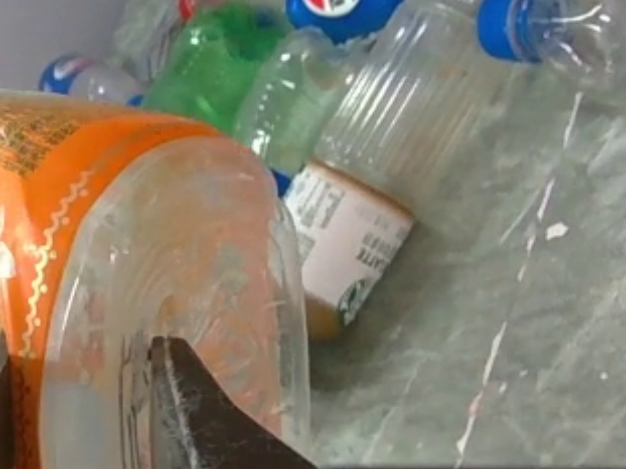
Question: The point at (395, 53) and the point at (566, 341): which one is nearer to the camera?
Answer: Measured from the camera, the closer of the point at (395, 53) and the point at (566, 341) is the point at (566, 341).

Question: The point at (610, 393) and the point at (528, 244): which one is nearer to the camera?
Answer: Measured from the camera, the closer of the point at (610, 393) and the point at (528, 244) is the point at (610, 393).

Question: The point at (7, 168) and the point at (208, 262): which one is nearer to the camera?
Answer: Measured from the camera, the closer of the point at (7, 168) and the point at (208, 262) is the point at (7, 168).

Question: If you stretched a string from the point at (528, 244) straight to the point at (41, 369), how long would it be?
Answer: The point at (528, 244) and the point at (41, 369) sit about 251 mm from each other.

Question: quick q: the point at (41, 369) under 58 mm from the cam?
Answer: no

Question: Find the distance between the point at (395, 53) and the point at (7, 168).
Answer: The estimated distance from the point at (7, 168) to the point at (395, 53) is 282 mm.

